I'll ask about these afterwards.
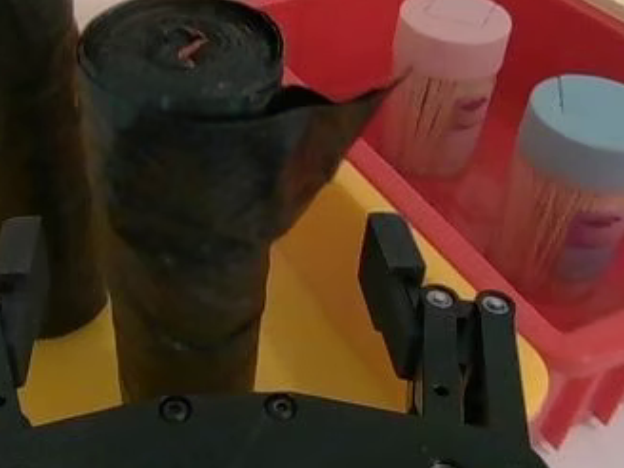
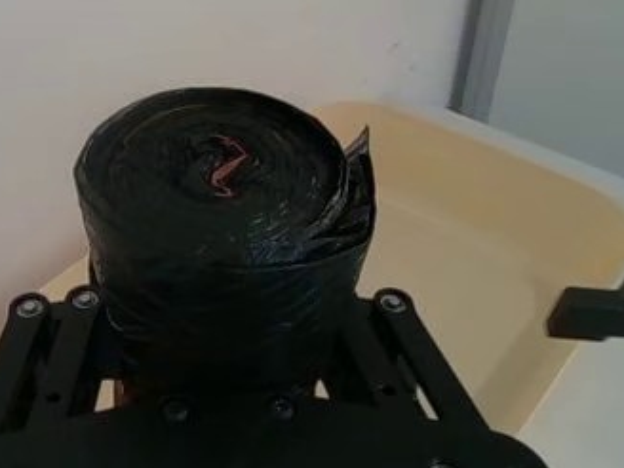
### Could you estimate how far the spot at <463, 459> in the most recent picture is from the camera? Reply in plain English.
It's roughly 11.3 cm from the lens.

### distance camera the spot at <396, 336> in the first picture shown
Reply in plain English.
15.8 cm or so.

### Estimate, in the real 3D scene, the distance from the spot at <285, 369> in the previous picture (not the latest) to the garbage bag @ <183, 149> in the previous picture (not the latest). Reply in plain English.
About 17.1 cm apart.

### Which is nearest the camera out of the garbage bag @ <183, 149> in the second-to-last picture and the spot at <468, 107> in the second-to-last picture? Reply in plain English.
The garbage bag @ <183, 149> in the second-to-last picture, I think.

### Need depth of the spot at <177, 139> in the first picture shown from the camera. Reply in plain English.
I'd estimate 14.2 cm.

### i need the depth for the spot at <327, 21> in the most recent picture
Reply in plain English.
Its depth is about 61.8 cm.

